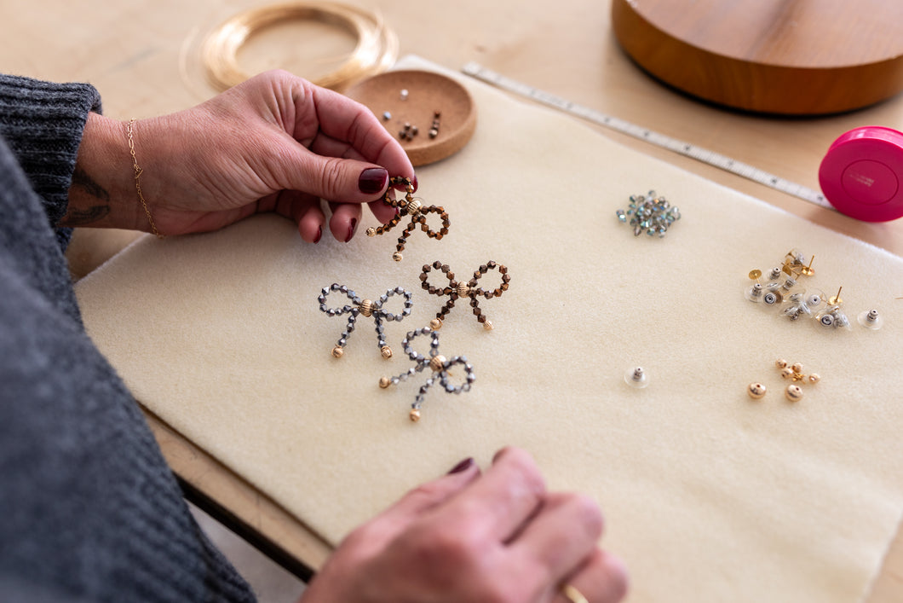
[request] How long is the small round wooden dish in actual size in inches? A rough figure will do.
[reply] 3 in.
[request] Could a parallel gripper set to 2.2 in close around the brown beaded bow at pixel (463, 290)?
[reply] Yes.
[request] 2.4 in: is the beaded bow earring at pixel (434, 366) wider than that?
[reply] No.
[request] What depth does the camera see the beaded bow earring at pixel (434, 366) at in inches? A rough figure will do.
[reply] 14 in.
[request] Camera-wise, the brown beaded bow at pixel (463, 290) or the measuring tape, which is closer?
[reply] The brown beaded bow.
